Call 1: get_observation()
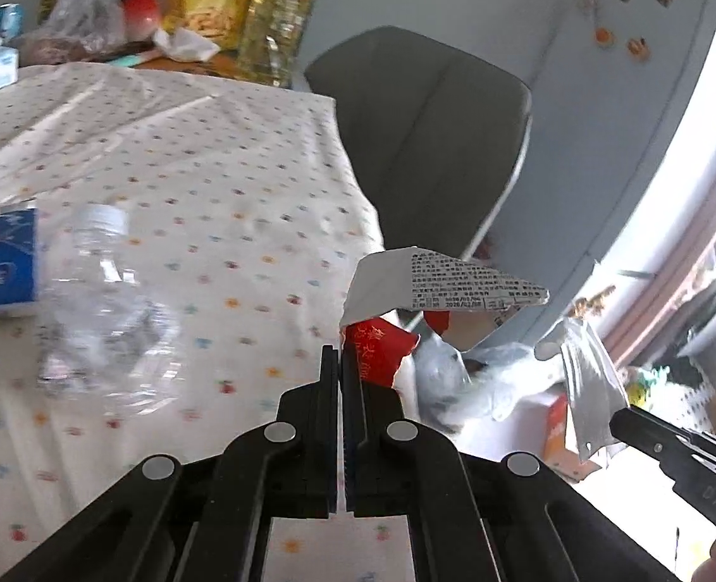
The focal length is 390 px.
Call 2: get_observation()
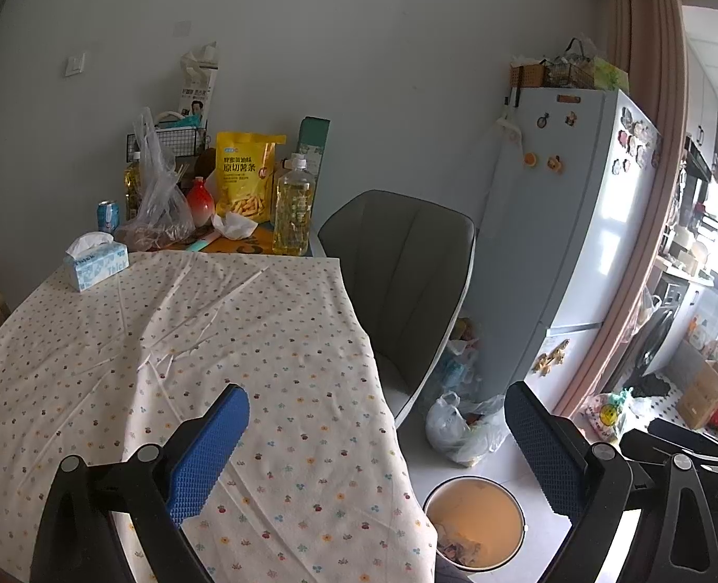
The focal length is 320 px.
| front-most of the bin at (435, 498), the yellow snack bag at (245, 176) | bin |
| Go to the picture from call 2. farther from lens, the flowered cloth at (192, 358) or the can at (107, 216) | can |
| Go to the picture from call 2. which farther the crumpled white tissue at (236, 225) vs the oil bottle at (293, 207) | crumpled white tissue |
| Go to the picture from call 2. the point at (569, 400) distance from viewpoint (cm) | 124 |
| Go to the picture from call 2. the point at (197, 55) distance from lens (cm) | 76 |
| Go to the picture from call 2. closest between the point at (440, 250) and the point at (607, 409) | point at (440, 250) |
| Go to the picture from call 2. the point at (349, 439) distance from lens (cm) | 32 |
